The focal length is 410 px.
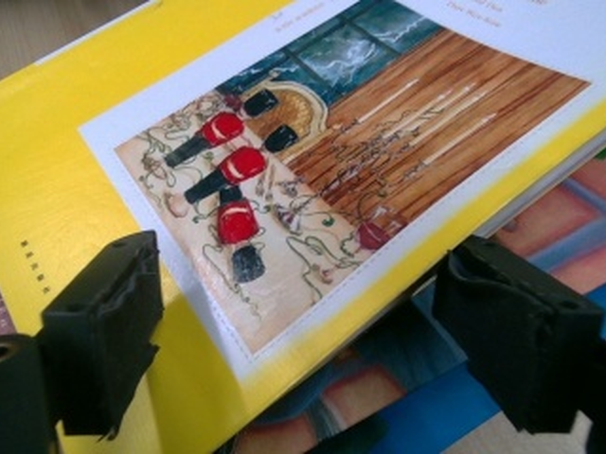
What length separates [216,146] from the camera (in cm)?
12.4

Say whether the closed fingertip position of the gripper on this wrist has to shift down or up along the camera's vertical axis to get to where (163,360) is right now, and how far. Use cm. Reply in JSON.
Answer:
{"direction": "down", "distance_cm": 1.9}

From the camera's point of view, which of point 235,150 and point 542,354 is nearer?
point 542,354

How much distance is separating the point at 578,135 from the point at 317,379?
0.095 metres

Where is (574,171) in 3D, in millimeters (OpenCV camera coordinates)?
(73, -15, 118)

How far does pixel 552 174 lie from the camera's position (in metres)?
0.114

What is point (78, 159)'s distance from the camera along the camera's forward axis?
4.88 inches

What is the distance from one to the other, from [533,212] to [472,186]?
0.027 metres

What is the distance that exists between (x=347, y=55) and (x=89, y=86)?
90 millimetres

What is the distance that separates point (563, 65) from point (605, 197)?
41 mm

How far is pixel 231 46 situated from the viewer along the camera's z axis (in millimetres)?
145

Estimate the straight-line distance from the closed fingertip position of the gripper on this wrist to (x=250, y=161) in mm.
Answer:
32

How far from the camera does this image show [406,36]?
141 millimetres

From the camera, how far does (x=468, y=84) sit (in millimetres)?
129

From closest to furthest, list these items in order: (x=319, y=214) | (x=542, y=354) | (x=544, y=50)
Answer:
(x=542, y=354) → (x=319, y=214) → (x=544, y=50)

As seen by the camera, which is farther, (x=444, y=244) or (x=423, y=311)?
(x=423, y=311)

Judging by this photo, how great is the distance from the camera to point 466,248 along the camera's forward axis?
0.274ft

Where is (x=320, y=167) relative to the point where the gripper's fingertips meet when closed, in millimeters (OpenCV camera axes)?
(7, -26, 5)

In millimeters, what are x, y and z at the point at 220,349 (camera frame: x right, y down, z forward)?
(-20, 29, 96)

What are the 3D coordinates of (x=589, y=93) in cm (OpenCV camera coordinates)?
(8.0, -3.7, 12.3)

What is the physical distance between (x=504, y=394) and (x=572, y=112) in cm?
8.6

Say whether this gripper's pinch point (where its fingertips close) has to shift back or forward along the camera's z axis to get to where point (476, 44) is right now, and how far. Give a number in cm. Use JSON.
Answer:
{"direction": "forward", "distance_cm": 2.4}

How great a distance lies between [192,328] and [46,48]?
235mm

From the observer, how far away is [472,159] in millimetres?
115

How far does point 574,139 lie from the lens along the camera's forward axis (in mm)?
116

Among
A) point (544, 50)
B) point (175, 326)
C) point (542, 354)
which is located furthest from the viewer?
point (544, 50)

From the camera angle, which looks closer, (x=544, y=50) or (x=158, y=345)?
(x=158, y=345)
